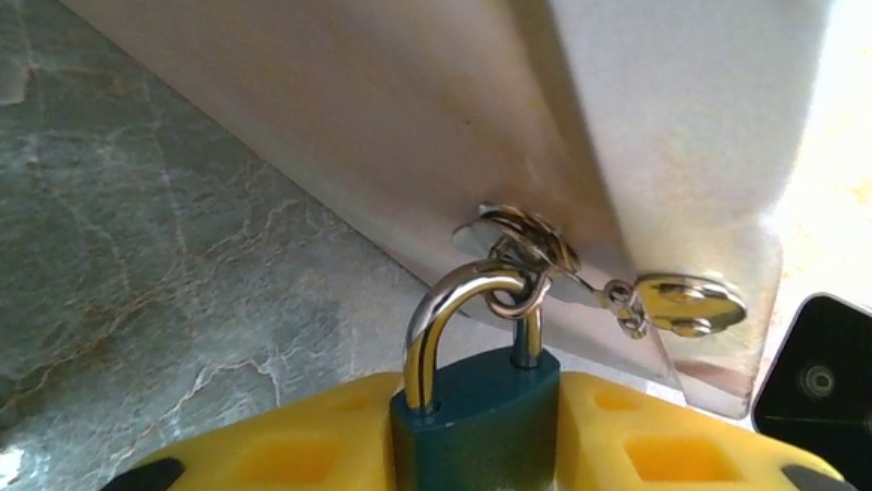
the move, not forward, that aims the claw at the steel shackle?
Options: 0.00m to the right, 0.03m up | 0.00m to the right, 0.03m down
0.00m to the right, 0.03m up
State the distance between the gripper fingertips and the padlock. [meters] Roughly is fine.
0.02m.
